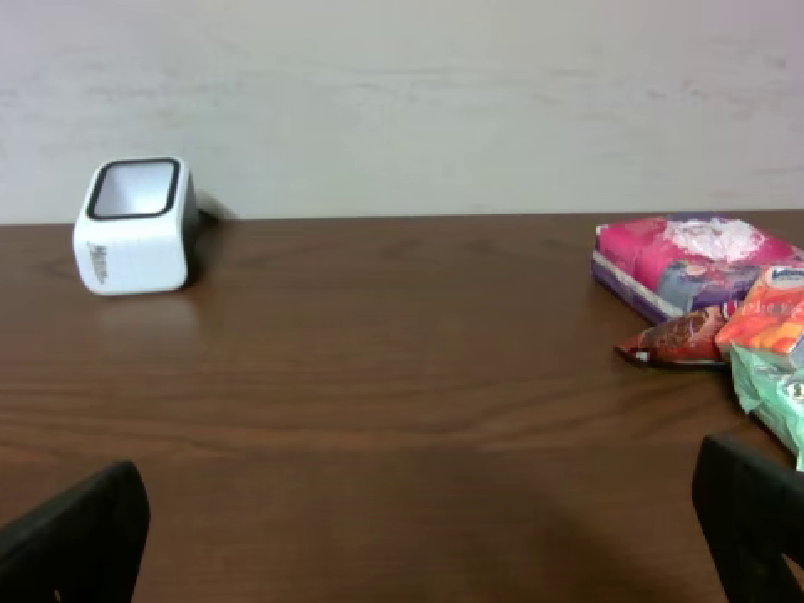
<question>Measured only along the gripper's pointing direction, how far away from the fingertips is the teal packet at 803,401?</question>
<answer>Approx. 18.5 cm</answer>
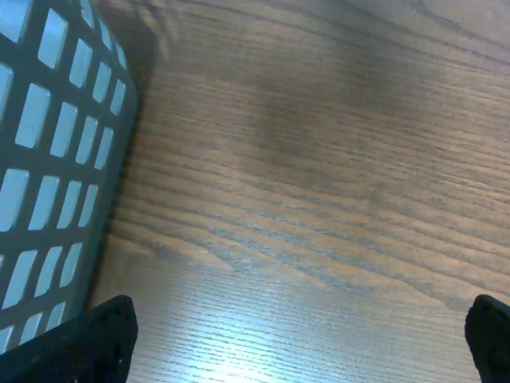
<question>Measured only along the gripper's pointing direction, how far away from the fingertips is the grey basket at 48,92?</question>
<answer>Approx. 8.2 cm</answer>
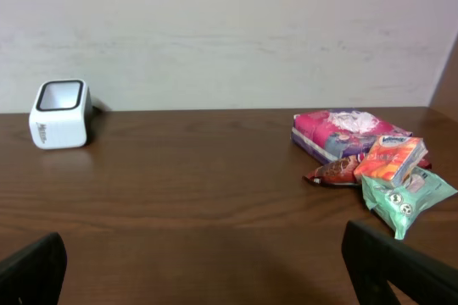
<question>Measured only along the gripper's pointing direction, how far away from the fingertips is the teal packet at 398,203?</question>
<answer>Approx. 18.5 cm</answer>
